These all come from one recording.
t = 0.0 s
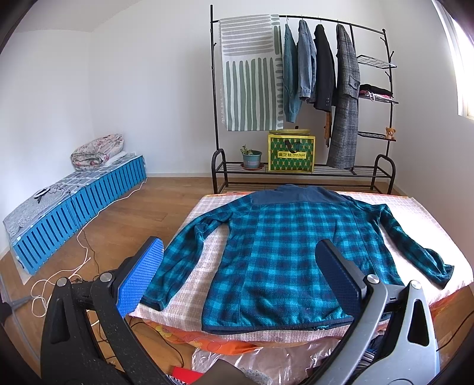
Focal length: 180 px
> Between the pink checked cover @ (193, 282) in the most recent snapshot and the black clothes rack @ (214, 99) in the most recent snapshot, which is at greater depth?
The black clothes rack
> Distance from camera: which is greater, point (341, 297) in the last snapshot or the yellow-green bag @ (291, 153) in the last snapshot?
The yellow-green bag @ (291, 153) in the last snapshot
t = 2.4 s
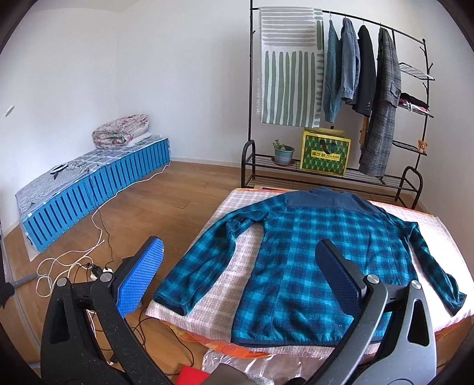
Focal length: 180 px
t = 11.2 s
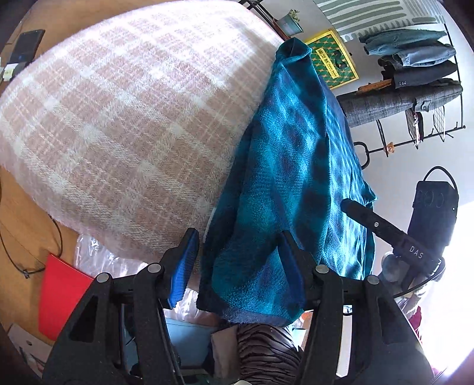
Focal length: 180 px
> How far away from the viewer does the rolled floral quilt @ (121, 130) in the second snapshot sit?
1567 millimeters
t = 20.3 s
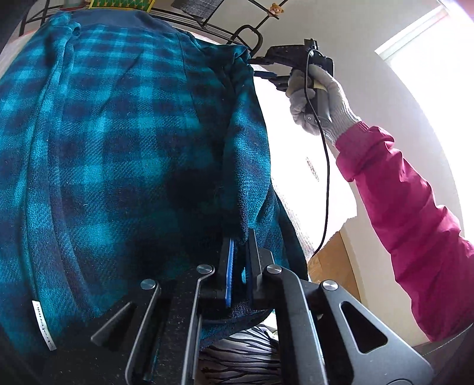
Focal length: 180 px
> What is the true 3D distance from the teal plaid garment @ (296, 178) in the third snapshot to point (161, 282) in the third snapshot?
155 millimeters
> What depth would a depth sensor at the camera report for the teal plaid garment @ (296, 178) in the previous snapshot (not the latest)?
181 millimeters
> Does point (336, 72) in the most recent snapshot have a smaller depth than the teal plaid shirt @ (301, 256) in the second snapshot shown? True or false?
False
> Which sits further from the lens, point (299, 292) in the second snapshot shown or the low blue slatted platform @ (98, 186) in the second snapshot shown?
The low blue slatted platform @ (98, 186) in the second snapshot shown
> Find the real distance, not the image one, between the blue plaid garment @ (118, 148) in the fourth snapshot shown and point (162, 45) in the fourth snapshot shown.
244 millimeters
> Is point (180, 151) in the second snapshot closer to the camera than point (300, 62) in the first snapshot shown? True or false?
False
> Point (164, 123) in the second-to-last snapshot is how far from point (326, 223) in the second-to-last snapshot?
175 millimeters
